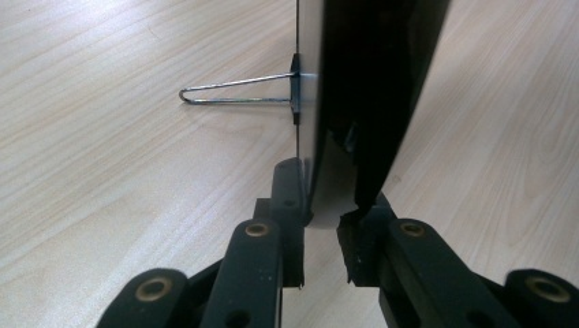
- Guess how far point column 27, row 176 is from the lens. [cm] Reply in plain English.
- It's roughly 15.3 cm from the lens.
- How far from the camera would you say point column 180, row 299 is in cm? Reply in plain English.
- Looks like 5.7 cm.
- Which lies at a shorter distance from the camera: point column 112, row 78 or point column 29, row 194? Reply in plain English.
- Should be point column 29, row 194.
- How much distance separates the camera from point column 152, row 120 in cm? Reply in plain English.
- Maybe 17.9 cm.
